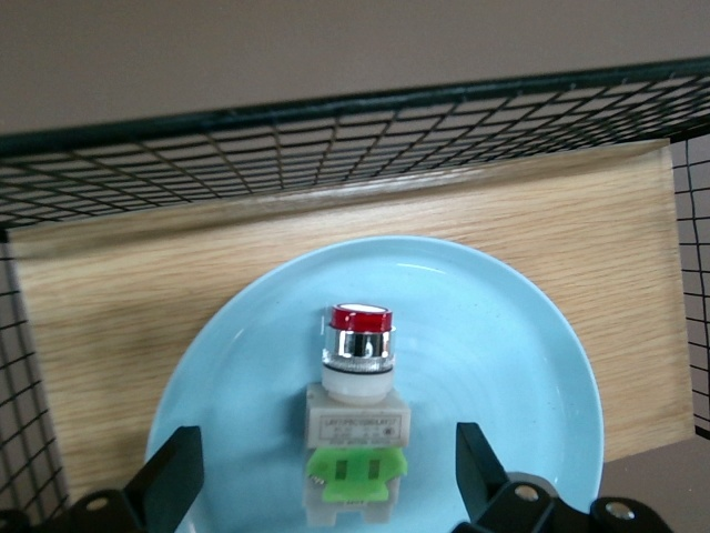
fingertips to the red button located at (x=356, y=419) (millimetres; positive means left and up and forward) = (-10, 9, -7)
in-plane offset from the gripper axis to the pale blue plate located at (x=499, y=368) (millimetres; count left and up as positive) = (-75, 15)
